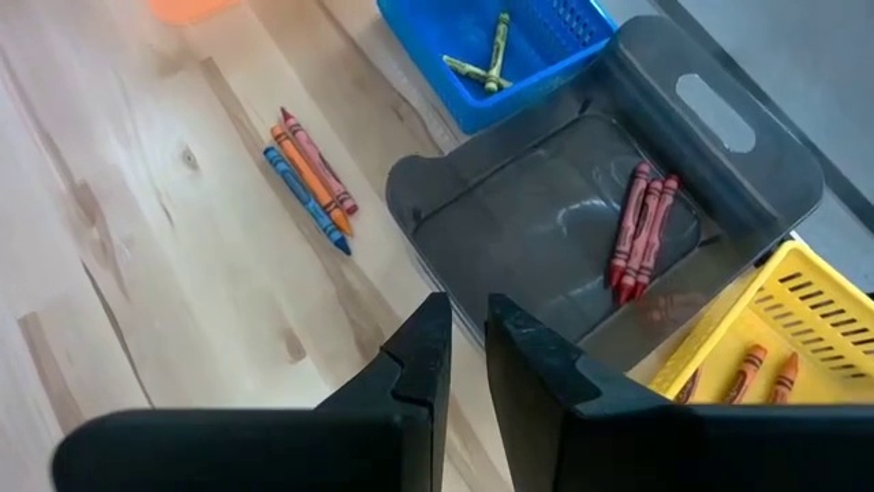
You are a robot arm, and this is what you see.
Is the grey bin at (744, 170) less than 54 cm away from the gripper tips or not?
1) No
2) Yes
2)
